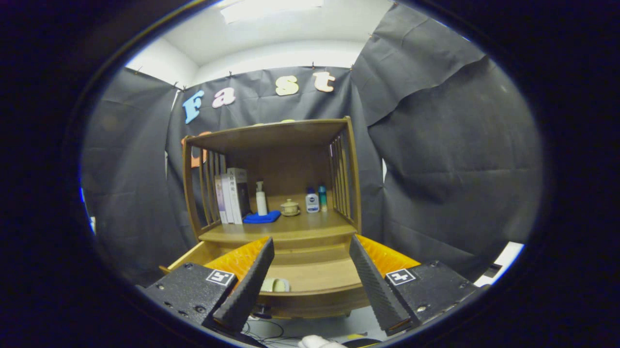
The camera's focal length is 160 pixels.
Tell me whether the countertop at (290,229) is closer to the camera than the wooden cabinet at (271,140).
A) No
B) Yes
B)
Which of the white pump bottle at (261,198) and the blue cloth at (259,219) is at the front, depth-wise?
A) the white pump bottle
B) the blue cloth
B)
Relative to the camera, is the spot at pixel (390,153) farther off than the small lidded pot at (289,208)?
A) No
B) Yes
B)
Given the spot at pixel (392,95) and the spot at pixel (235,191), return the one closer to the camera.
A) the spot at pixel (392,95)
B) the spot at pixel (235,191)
B)
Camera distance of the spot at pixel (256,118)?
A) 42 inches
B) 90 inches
A)
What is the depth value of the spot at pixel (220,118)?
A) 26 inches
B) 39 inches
B)
